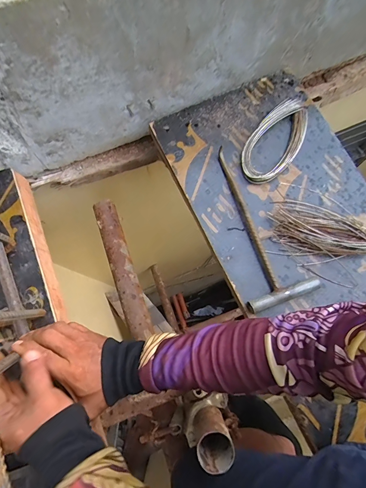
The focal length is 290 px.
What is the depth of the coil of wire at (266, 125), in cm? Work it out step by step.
Edges: (306, 105), (247, 180)
Actual size parallel to the image plane ≈ 17.3 cm
Size in the image = √((306 - 247)² + (180 - 105)²) = 95 px
Depth = focal length × actual size / size in the image = 290 × 17.3 / 95 = 52.8 cm
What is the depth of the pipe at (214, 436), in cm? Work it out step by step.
Edges: (204, 407), (220, 474)
Actual size parallel to the image plane ≈ 9.8 cm
Size in the image = √((220 - 204)² + (474 - 407)²) = 69 px
Depth = focal length × actual size / size in the image = 290 × 9.8 / 69 = 41.2 cm
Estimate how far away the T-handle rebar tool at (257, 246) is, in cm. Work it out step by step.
Edges: (219, 149), (319, 286)
Actual size parallel to the image plane ≈ 28.5 cm
Size in the image = √((319 - 219)² + (286 - 149)²) = 170 px
Depth = focal length × actual size / size in the image = 290 × 28.5 / 170 = 48.6 cm
